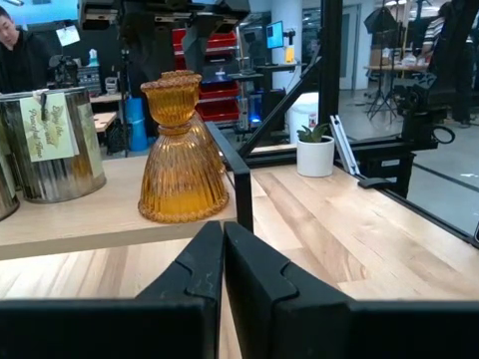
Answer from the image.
1. Is the small potted plant under 0.1m wide?
Options: Yes | No
Yes
2. what sideways direction should the small potted plant move in to be centred in the image horizontally?
Options: right | left
left
